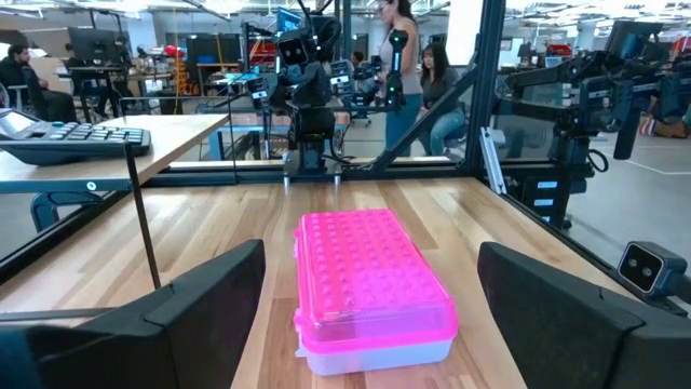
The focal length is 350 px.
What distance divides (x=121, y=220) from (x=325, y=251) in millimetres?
403

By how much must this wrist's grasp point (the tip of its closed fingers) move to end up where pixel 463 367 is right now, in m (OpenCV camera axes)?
(0.088, 0.125, 0.184)

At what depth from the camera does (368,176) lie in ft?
2.470

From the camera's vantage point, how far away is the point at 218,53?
3384 mm

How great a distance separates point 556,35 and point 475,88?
11.310 ft

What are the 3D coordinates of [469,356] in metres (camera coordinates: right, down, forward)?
(0.107, 0.139, 0.306)

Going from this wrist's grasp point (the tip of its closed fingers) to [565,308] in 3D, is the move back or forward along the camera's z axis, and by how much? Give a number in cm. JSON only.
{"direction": "back", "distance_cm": 3.7}

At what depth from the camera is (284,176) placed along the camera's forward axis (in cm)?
72.8

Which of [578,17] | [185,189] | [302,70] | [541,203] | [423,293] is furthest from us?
[578,17]

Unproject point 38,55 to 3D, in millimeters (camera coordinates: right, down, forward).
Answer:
(-2524, -1160, 2821)

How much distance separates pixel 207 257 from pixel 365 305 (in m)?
0.272

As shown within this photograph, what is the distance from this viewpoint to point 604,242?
2.068 m

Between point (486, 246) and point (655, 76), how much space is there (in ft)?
2.518

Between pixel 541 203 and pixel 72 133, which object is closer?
pixel 72 133

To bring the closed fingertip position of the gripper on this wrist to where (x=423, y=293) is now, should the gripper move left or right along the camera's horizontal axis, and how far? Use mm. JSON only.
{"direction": "right", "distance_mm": 52}

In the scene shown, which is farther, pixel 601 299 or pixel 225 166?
pixel 225 166

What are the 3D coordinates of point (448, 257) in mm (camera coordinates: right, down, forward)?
(133, 79, 461)

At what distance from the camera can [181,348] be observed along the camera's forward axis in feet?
0.201

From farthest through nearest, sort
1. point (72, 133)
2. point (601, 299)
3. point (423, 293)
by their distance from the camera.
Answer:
point (72, 133), point (423, 293), point (601, 299)

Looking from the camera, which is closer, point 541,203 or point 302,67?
point 302,67

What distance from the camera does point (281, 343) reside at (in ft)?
1.053

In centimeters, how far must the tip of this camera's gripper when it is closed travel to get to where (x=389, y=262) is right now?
22.7

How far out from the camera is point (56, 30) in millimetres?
2837

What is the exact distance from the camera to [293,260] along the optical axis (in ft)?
1.480

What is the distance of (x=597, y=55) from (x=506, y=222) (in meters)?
0.424

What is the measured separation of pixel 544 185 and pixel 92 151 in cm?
83.2

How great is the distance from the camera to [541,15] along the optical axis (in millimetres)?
3362
